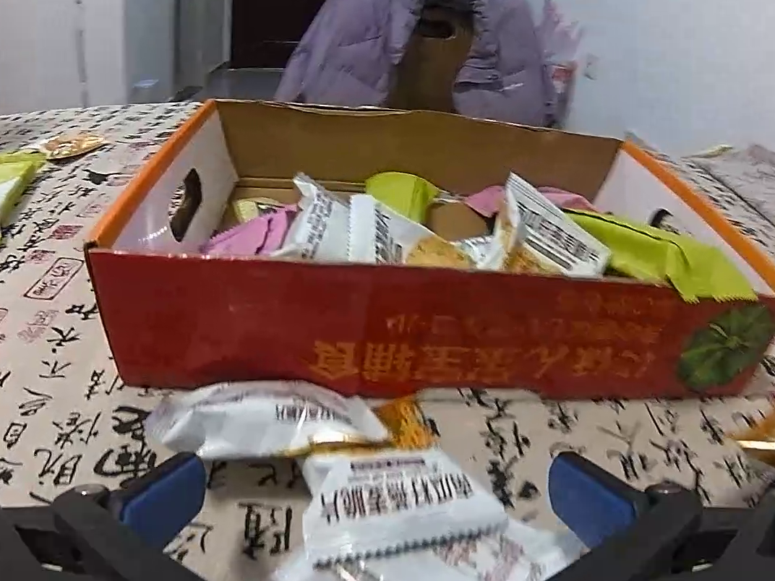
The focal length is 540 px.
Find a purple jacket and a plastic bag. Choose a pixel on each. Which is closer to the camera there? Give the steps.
Purple jacket: pixel (348, 53), depth ≈ 105.8 cm
Plastic bag: pixel (392, 499), depth ≈ 16.2 cm
Comparison: 16.2 < 105.8
Closer to the camera: plastic bag
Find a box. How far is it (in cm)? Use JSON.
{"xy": [184, 320], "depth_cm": 20.1}
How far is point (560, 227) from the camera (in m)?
0.249
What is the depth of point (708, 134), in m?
1.085
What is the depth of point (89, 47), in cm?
217.6
